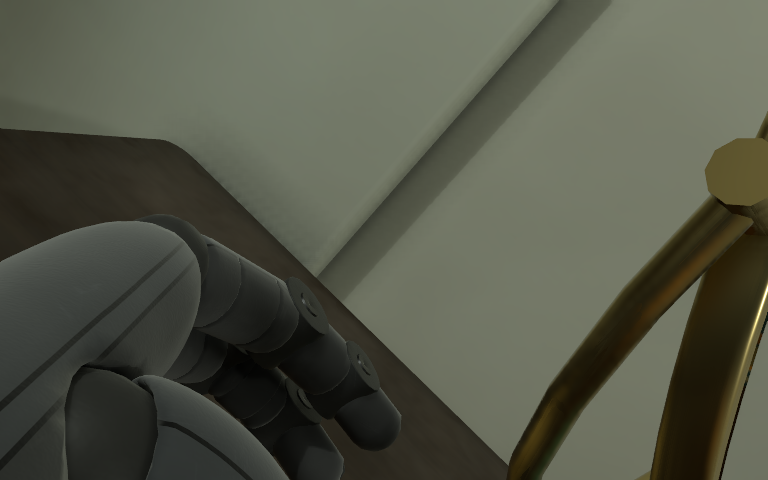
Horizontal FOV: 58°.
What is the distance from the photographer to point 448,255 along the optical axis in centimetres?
53.3

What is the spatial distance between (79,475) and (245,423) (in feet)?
0.383

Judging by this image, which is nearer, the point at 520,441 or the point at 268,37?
the point at 520,441

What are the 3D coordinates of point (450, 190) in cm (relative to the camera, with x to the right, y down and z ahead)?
(5.1, -3.8, 52.8)

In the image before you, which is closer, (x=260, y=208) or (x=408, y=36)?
(x=408, y=36)

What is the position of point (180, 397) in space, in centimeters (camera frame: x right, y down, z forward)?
(-2.6, 2.0, 8.8)

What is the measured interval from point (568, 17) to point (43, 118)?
1.373ft

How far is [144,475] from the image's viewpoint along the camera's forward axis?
80 millimetres

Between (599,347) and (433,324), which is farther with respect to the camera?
(433,324)

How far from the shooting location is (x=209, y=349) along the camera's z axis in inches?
6.73

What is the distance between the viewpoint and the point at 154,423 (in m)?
0.085

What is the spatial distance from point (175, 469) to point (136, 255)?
1.57 inches

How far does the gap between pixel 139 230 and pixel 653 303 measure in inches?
3.33

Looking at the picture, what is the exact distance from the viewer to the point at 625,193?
0.496 m

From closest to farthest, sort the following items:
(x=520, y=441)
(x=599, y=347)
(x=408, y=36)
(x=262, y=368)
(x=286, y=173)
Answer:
(x=599, y=347)
(x=520, y=441)
(x=262, y=368)
(x=408, y=36)
(x=286, y=173)

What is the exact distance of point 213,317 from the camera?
144 millimetres

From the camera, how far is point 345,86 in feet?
1.623

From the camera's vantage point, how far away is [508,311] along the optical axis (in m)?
0.526

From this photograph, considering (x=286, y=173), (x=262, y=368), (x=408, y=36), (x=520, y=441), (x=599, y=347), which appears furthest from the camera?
(x=286, y=173)

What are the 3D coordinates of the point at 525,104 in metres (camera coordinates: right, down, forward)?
(0.104, -0.099, 0.507)

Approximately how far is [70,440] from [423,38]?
1.431 ft

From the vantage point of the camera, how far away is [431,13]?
474 mm

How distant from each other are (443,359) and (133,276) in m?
0.456
